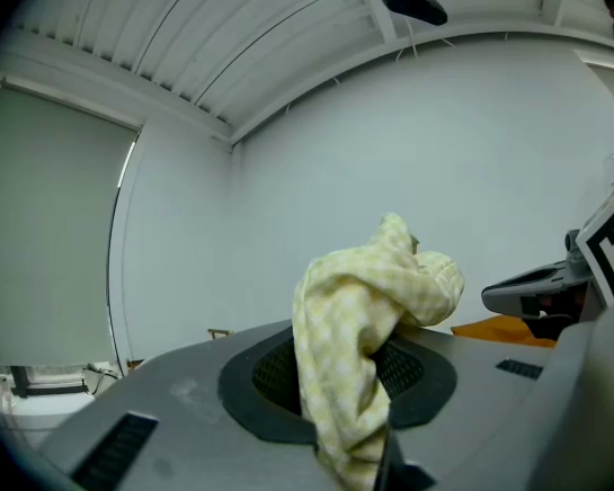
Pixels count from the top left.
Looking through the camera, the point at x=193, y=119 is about 1.23 meters away.
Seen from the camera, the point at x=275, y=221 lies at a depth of 1.32 meters.
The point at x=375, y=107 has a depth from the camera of 0.94 meters.
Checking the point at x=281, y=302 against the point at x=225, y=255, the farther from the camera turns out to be the point at x=225, y=255.
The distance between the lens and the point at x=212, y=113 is 1.38 meters.
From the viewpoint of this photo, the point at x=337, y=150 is 1.08 meters away.
